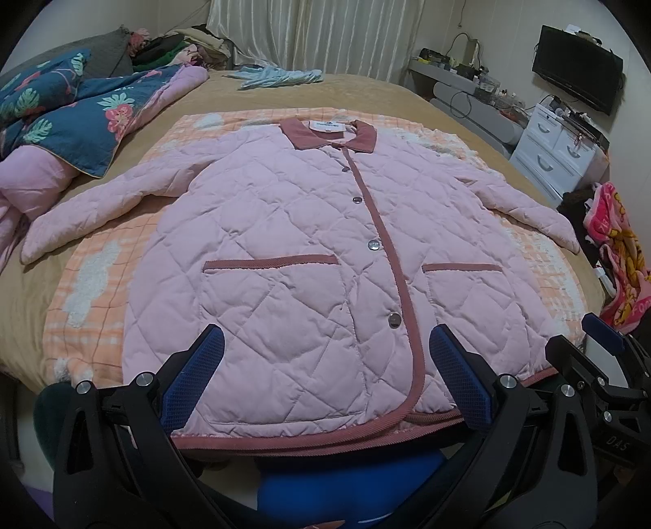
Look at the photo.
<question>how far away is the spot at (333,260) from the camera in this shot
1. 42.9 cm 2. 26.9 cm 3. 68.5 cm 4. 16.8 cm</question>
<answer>2</answer>
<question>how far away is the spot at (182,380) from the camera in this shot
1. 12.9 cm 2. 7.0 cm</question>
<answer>2</answer>
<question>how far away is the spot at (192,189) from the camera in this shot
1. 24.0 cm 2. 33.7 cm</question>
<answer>2</answer>
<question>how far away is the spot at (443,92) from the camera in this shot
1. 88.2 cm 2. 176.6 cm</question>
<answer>2</answer>
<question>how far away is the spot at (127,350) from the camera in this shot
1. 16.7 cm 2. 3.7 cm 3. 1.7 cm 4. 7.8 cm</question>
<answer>1</answer>
